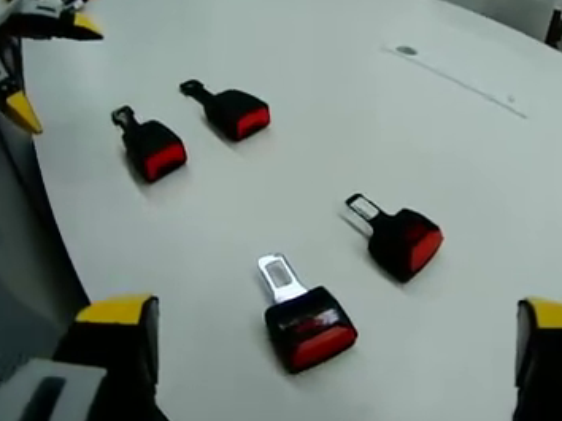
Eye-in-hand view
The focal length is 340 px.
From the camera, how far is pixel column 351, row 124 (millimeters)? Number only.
383

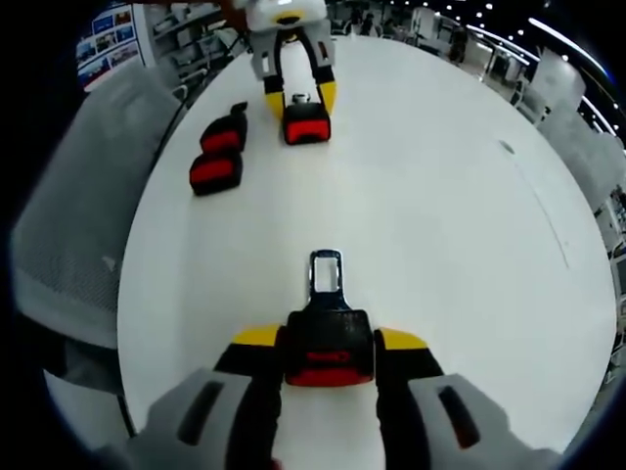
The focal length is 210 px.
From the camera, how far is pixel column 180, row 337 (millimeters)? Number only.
120

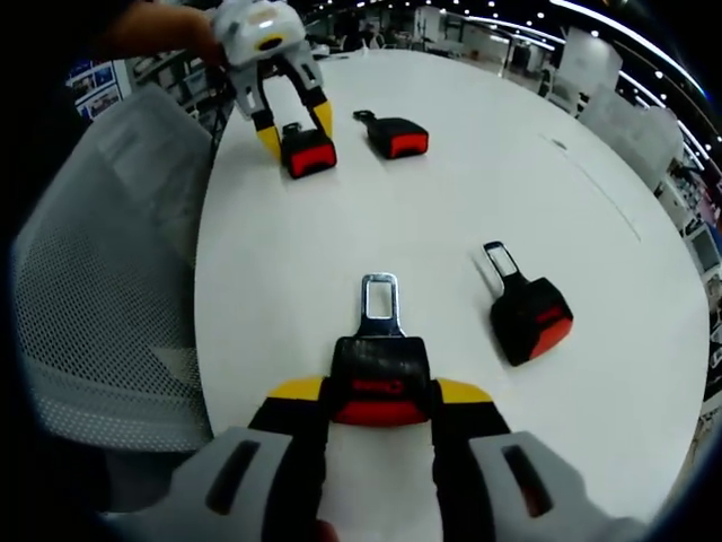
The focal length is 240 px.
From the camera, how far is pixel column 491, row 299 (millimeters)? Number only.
150

